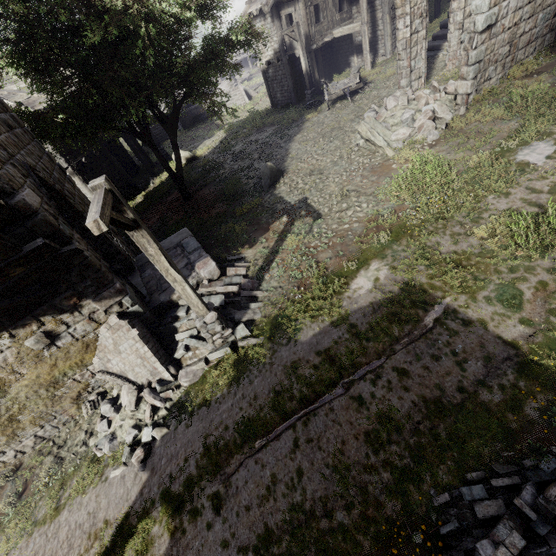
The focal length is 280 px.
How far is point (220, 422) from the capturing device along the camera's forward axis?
238 inches

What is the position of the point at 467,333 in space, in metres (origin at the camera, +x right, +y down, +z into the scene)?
(3.57, 1.04, 5.23)

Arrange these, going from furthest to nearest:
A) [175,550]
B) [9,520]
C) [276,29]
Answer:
1. [276,29]
2. [9,520]
3. [175,550]

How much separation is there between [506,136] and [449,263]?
17.6ft

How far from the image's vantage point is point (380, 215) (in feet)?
27.4

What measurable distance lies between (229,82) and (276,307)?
33.4m

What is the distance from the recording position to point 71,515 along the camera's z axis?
5.91 meters

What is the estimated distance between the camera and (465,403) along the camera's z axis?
181 inches

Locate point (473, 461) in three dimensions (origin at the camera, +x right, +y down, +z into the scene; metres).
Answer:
(2.83, 2.66, 4.02)

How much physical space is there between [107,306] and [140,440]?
330 cm

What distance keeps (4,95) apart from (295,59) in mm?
18069

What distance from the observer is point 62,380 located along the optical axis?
7.24m

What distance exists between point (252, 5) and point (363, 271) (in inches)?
875

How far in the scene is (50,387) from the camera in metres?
7.17

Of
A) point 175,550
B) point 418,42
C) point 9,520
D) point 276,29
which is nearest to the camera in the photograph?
point 175,550

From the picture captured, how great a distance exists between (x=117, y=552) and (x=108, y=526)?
56 centimetres

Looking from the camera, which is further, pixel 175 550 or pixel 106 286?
pixel 106 286

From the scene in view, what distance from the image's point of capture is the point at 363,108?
1430cm

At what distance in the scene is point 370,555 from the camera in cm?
395

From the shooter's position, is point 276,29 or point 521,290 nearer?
point 521,290

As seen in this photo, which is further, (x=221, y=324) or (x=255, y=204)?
(x=255, y=204)

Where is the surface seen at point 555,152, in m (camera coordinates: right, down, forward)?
(7.06, -3.19, 7.07)

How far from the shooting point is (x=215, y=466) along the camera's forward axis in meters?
5.52
